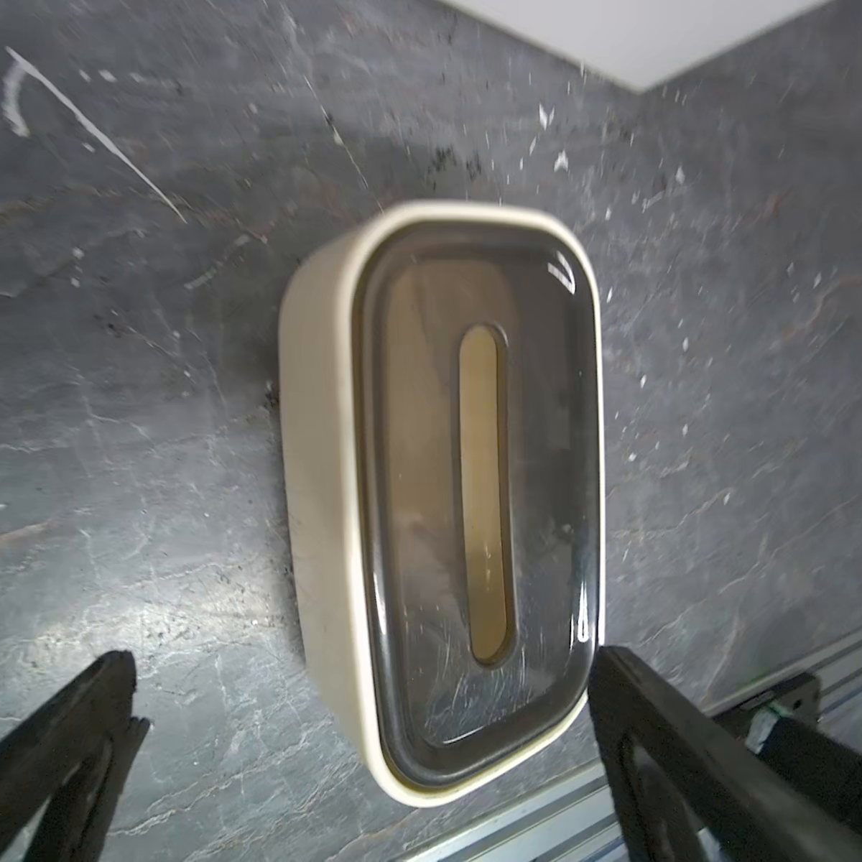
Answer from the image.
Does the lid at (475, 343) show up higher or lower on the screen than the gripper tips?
higher
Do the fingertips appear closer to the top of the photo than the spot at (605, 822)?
yes
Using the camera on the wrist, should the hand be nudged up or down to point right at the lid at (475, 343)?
up
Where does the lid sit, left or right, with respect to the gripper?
right
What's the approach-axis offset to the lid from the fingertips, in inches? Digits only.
4.1
